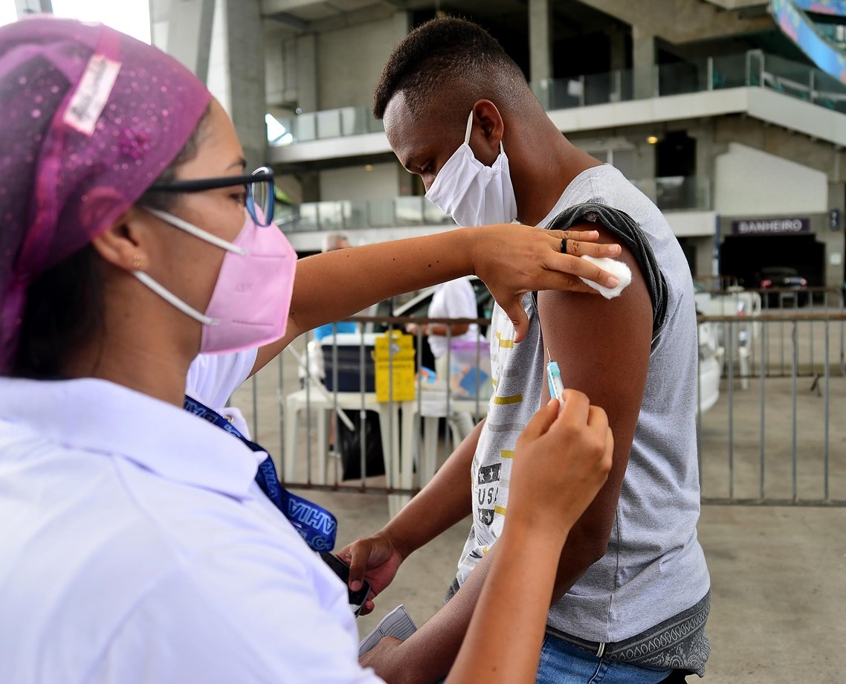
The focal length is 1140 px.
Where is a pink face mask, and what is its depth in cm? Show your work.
Pixel: (241, 287)
Edges: (244, 211), (244, 348)
Size in the image = 348 - 211 = 137 px
Actual size ≈ 10.0 cm
Depth = focal length · actual size / size in the image = 1140 · 10.0 / 137 = 83.2 cm
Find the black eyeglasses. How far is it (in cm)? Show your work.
Pixel: (250, 183)
Edges: (151, 185), (273, 195)
Size in the image = √((273 - 151)² + (195 - 185)²) = 122 px
Actual size ≈ 9.0 cm
Depth = focal length · actual size / size in the image = 1140 · 9.0 / 122 = 84.1 cm
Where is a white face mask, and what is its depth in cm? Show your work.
Pixel: (474, 188)
Edges: (448, 159), (508, 223)
Size in the image = √((508 - 448)² + (223 - 159)²) = 88 px
Actual size ≈ 9.1 cm
Depth = focal length · actual size / size in the image = 1140 · 9.1 / 88 = 117.9 cm
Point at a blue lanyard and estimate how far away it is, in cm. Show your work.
Pixel: (269, 483)
Edges: (186, 395), (333, 546)
Size in the image = √((333 - 186)² + (546 - 395)²) = 211 px
Actual size ≈ 16.2 cm
Depth = focal length · actual size / size in the image = 1140 · 16.2 / 211 = 87.5 cm
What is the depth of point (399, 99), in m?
1.20
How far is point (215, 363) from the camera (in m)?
1.01
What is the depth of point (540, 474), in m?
0.80
